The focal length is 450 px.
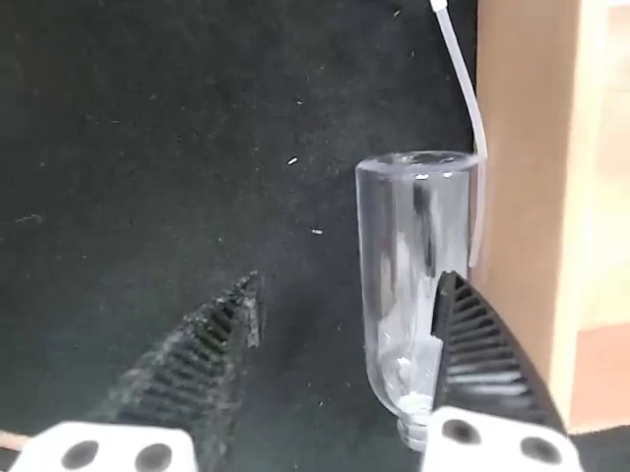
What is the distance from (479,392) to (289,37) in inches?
4.79

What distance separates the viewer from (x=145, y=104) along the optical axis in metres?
0.150

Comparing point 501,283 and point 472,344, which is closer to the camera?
point 472,344

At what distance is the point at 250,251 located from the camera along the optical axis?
168 mm

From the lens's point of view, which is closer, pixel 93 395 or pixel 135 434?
pixel 135 434

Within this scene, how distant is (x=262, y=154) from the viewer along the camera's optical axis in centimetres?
15.9

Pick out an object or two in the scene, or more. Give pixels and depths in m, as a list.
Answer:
- box (522, 197): 0.139 m
- thin white tube (470, 95): 0.159 m

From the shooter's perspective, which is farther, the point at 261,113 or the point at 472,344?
the point at 261,113

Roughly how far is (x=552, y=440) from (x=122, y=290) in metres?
0.143

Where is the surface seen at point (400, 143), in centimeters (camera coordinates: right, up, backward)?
(3.4, 3.2, -16.5)

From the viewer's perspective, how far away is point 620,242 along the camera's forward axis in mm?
185

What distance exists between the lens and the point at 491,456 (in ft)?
0.235

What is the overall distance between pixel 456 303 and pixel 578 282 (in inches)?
1.52

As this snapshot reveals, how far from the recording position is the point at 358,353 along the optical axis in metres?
0.186

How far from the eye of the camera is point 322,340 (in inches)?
7.18

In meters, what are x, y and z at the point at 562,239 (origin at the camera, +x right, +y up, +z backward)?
(0.068, -0.002, -0.121)

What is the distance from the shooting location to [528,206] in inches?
5.35

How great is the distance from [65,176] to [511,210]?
0.491ft
